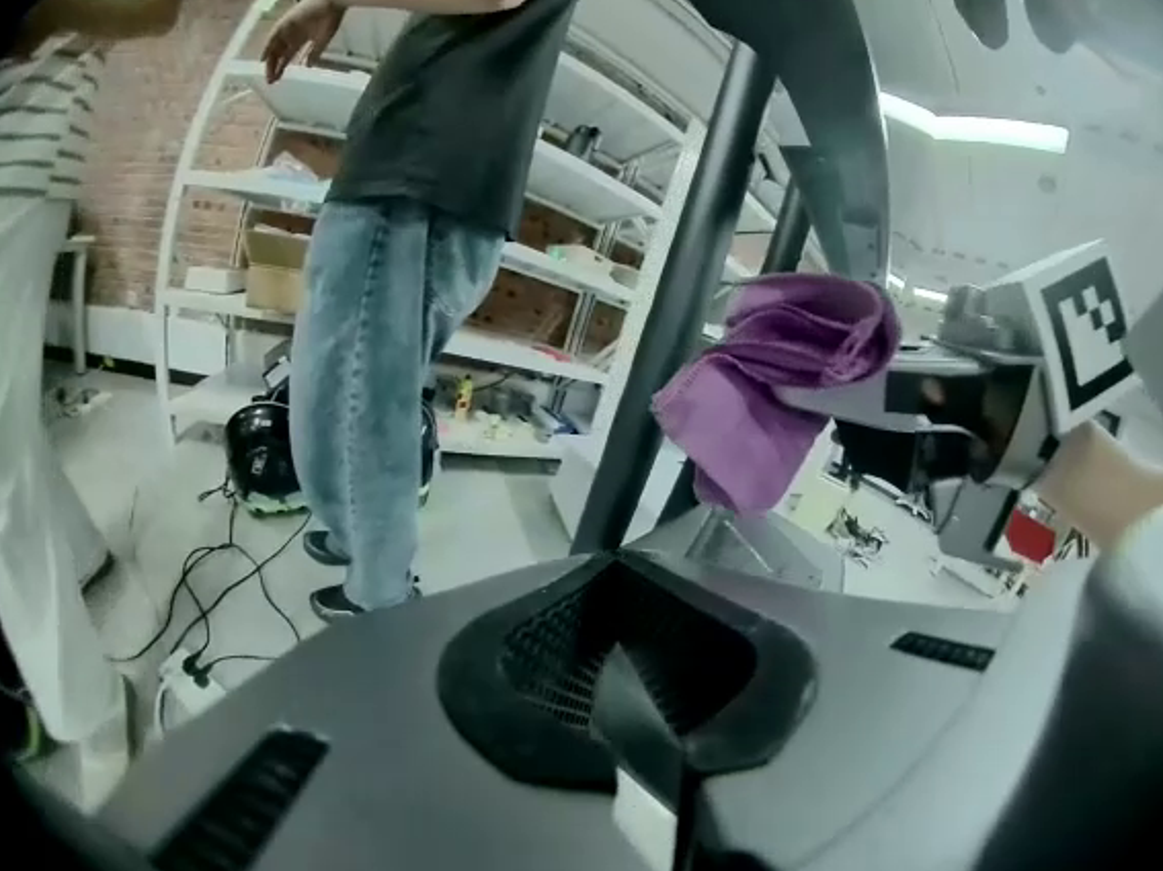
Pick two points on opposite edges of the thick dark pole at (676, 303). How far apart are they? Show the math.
Real size ≈ 4.1 cm
Endpoints: (654, 297), (703, 312)
Apparent size = sqrt((703 - 654)^2 + (312 - 297)^2) = 51 px
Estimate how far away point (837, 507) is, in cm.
172.8
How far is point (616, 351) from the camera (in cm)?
147.4
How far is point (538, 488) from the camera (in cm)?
143.6
